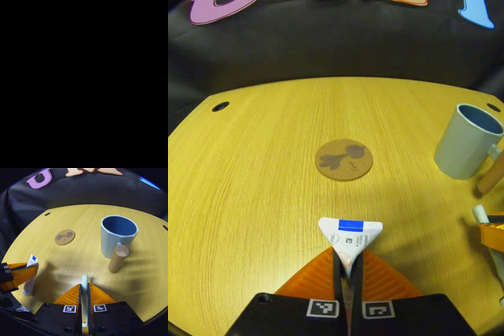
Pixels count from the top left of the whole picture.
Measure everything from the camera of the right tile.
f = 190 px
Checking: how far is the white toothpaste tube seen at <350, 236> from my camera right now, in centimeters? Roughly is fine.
Approximately 13 cm.

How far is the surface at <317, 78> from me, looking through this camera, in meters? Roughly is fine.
Approximately 0.50 m.

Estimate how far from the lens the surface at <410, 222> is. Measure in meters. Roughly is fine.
Approximately 0.20 m.

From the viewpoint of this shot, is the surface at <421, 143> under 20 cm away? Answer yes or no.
No.

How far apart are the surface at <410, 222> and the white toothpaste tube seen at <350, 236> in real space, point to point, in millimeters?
Approximately 104 mm.

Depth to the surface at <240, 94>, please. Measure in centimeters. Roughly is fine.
Approximately 47 cm.

